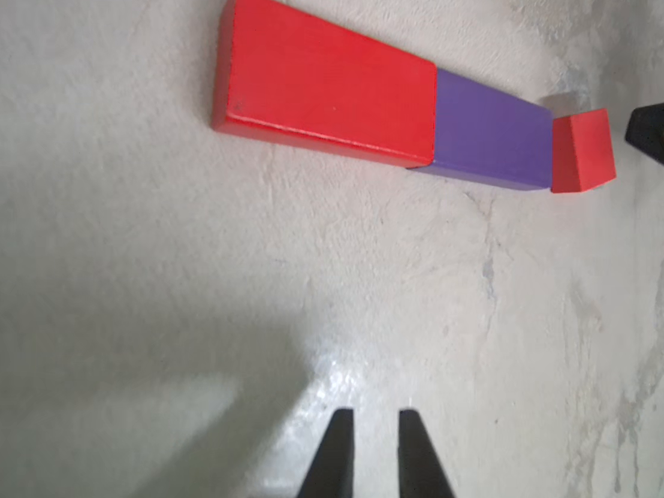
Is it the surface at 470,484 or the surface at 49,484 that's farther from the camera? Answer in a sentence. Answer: It would be the surface at 470,484.
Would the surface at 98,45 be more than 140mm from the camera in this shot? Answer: No.
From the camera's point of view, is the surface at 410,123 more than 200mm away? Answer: No.
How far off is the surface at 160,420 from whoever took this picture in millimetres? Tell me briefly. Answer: Estimated at 96mm.
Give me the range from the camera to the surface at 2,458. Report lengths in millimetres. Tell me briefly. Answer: Close to 86mm.
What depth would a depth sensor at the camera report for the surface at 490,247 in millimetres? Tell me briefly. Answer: 148mm.
